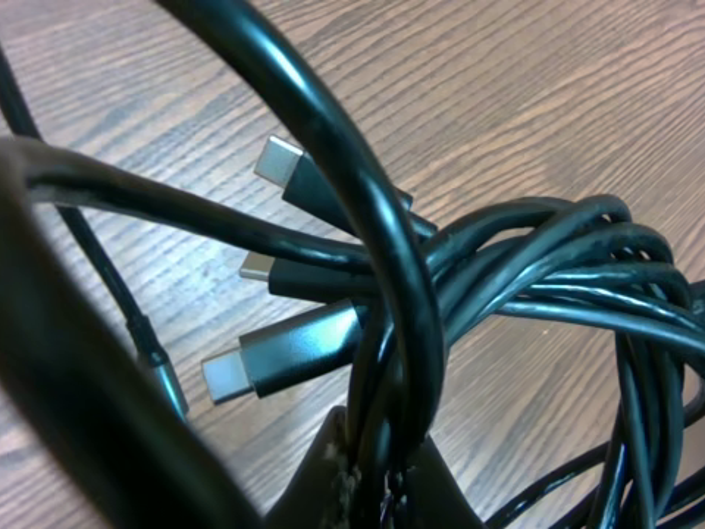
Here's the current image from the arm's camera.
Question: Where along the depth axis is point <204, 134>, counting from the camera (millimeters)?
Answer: Around 285 mm.

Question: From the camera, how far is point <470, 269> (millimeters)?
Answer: About 80 mm.

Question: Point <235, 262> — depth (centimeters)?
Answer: Somewhere near 27.5 cm.

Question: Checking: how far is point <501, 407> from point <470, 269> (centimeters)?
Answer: Around 25.3 cm.

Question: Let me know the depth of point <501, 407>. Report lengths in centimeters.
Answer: Estimated at 30.4 cm.

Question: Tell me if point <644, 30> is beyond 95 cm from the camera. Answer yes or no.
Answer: no

